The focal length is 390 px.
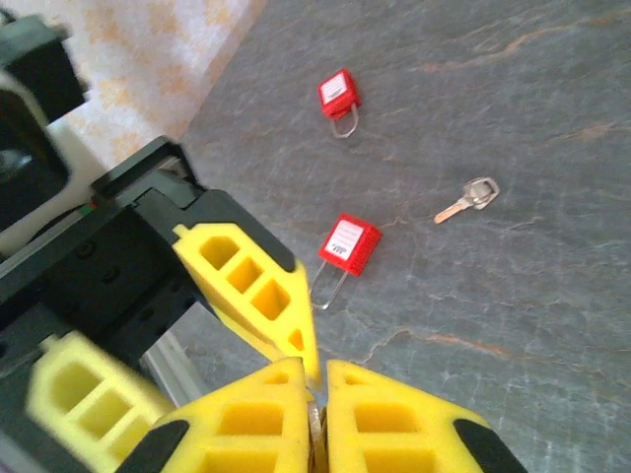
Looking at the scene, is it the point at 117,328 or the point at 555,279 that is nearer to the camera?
the point at 117,328

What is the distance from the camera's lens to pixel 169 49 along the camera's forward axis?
0.639 meters

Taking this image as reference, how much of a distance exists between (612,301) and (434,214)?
5.20 inches

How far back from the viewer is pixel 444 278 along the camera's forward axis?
29.2 centimetres

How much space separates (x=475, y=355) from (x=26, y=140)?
26.6 cm

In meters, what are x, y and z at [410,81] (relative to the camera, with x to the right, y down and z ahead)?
(0.091, -0.152, 0.384)

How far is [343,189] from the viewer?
0.383 metres

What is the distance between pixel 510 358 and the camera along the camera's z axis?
0.247 metres

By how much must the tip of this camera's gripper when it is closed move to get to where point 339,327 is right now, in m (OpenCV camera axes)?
(0.017, 0.045, 0.235)

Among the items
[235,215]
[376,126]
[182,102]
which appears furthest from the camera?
[182,102]

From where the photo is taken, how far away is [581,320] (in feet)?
0.764

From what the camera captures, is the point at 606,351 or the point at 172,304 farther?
the point at 606,351

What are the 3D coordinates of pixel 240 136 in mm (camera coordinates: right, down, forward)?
(-109, -133, 528)

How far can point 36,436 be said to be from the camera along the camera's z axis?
0.091m

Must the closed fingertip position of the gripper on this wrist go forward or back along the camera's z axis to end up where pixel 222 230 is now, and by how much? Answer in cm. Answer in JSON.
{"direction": "forward", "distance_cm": 3.2}

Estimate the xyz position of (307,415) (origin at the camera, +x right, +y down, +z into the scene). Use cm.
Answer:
(-0.2, 3.2, 6.8)

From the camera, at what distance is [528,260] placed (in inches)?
10.31

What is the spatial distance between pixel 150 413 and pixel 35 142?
0.071 m

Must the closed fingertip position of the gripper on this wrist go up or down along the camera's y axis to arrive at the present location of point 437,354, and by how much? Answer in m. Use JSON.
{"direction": "down", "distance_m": 0.051}

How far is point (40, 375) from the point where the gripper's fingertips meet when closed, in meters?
0.071

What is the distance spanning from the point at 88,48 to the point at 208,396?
2.184 ft

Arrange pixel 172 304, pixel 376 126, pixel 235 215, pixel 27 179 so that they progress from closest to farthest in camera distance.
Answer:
pixel 27 179 < pixel 235 215 < pixel 172 304 < pixel 376 126

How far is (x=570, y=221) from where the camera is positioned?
25.6 centimetres

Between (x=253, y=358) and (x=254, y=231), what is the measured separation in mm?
274

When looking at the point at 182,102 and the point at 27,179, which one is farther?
the point at 182,102

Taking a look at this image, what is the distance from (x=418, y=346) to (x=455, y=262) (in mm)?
69

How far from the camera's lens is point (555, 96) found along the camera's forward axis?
293mm
